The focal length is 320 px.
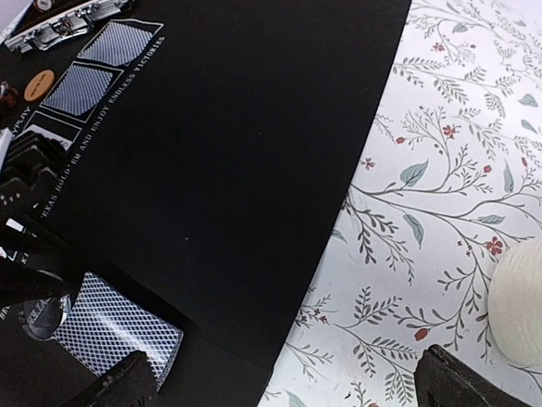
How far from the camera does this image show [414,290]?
0.201 metres

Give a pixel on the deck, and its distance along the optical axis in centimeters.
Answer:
(116,332), 18.8 centimeters

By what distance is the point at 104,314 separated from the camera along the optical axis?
19.2cm

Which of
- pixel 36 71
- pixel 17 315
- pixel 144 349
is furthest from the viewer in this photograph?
pixel 36 71

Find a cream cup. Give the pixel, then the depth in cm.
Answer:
(537, 302), 13.5 cm

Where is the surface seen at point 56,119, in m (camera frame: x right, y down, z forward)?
(-0.233, -0.092, 0.279)

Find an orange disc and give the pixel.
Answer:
[39,83]

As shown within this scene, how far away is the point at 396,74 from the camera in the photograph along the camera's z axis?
10.47 inches

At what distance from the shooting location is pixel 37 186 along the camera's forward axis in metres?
0.115

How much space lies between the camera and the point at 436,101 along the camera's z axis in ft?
0.831

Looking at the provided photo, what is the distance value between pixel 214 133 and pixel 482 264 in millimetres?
239

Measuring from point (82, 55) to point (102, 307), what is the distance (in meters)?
0.302

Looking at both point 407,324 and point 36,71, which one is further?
point 36,71

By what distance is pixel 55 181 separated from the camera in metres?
0.124

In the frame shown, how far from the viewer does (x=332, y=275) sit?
0.210 m

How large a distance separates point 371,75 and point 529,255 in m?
0.202

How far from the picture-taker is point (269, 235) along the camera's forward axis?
0.220m

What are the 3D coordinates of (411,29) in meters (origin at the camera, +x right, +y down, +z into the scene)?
(0.154, -0.193, 0.288)

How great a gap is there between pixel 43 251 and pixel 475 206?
13.73 inches

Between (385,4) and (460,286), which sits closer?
(460,286)
